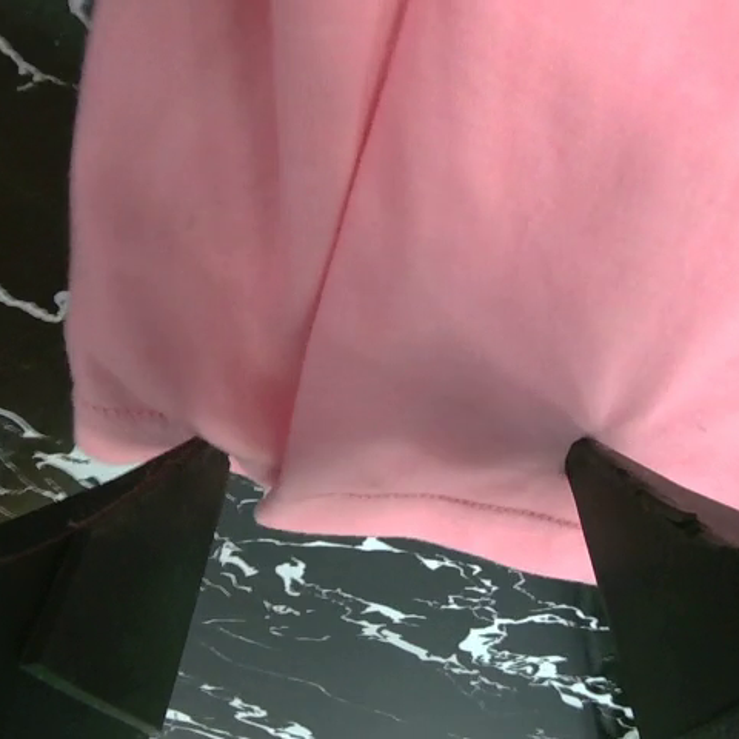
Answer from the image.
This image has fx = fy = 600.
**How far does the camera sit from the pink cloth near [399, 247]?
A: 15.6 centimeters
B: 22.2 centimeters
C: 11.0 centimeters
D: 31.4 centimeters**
C

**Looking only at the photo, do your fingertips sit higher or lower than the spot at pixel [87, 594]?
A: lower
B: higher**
B

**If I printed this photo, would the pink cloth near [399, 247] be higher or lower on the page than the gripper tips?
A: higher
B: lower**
A

